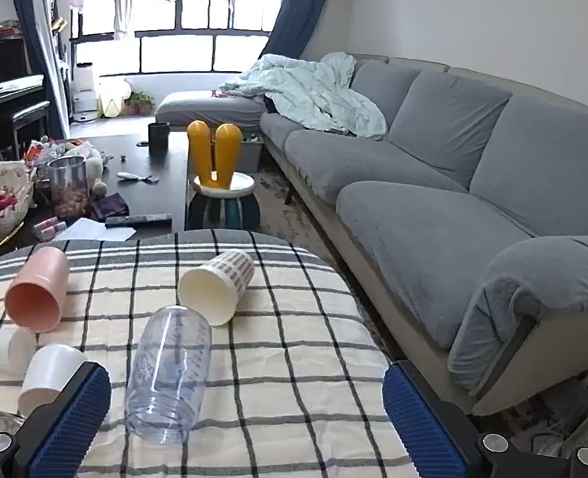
What's the camera depth reading for the surface at x=315, y=60? Measure in cm.
About 322.8 centimeters.
What's the range from the camera to the grey sofa at x=451, y=175? Measure in cm.
About 152.9 centimeters.
how far is the grey sofa at x=451, y=175 from the surface at x=3, y=295 in real life
Measure in cm.
About 162.0 centimeters.
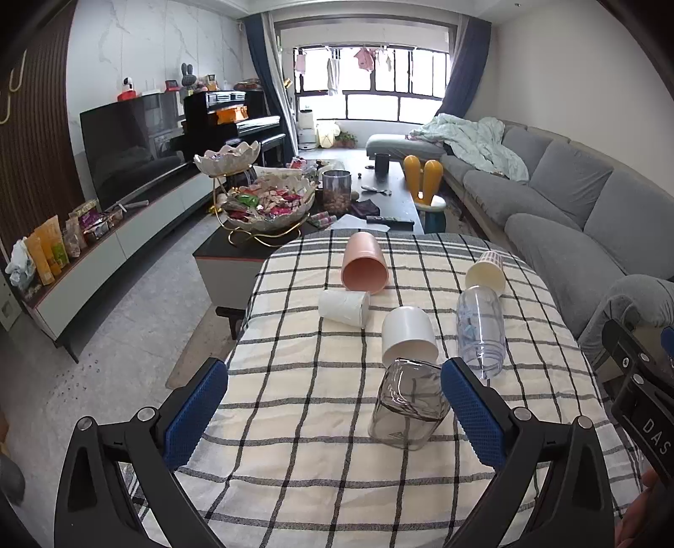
What's the camera depth reading for the patterned paper cup at x=486, y=270? Measure in cm.
About 37.4 centimeters.
What's the range from the camera to the checked tablecloth at x=320, y=426? Measure in cm.
About 25.5 centimeters.
how far is the pink cup at x=364, y=264 from the candy bowl at x=269, y=202 in real life
Measure in cm.
About 44.9 centimeters.
